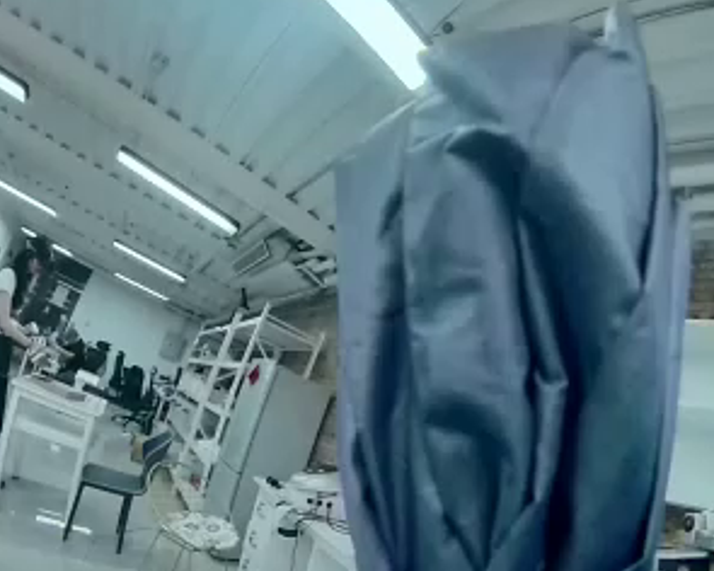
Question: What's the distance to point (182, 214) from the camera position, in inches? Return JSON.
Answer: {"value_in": 186.4}

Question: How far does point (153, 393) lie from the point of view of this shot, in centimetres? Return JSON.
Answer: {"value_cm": 574.1}

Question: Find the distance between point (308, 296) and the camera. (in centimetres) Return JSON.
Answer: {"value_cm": 456.6}

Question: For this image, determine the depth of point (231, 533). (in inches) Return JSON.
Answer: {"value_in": 67.6}

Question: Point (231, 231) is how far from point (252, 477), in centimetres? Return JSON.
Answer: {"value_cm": 213.3}

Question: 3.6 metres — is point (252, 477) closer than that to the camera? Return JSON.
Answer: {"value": true}

